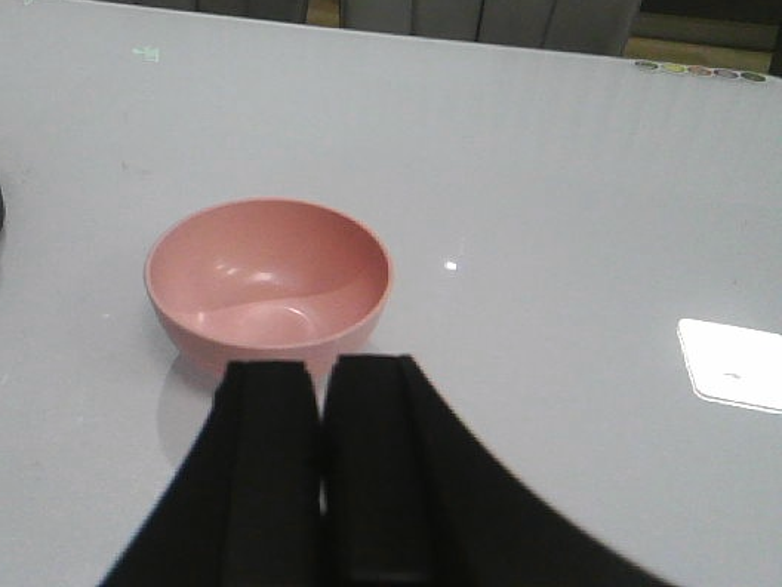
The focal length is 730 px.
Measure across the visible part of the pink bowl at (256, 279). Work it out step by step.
Actual size ≈ 12.9 cm
Edge pixels: (147, 284), (388, 288)
Size in pixels = sqrt((388 - 147)^2 + (288 - 284)^2) = 241 px
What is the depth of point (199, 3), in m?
1.416
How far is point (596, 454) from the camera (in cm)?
37.3
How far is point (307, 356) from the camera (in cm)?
35.4
